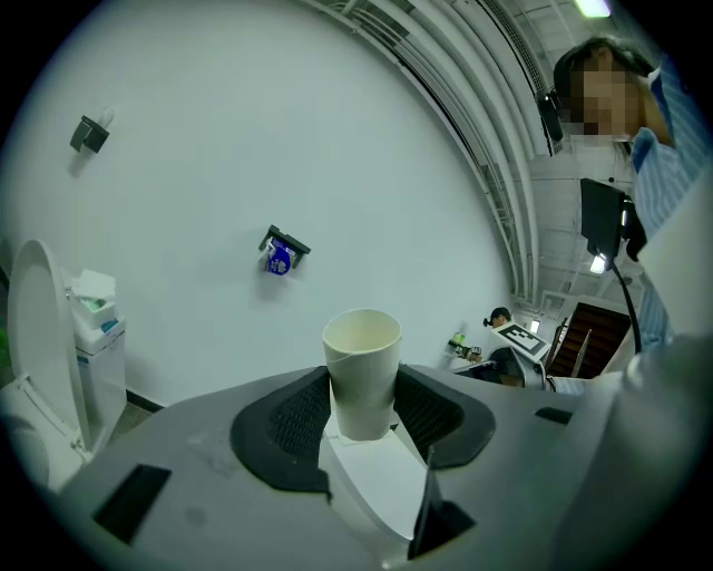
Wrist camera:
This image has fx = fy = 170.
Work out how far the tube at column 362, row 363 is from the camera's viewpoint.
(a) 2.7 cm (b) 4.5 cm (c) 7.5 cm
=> c
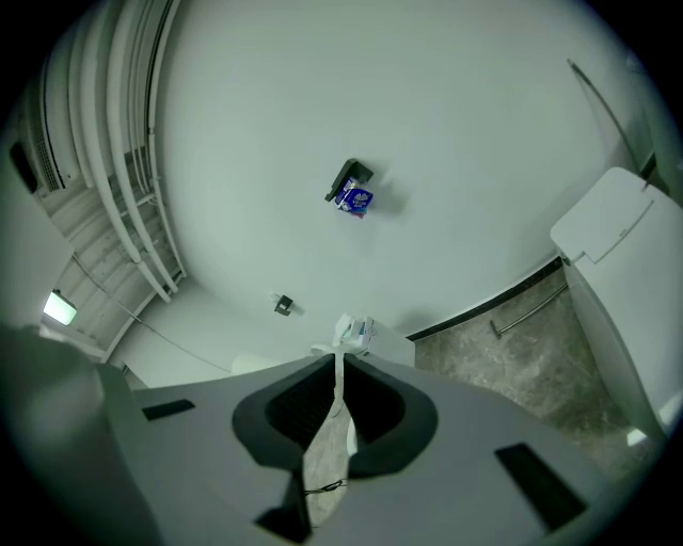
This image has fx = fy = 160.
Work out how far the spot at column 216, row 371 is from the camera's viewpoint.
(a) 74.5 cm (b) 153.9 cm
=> b
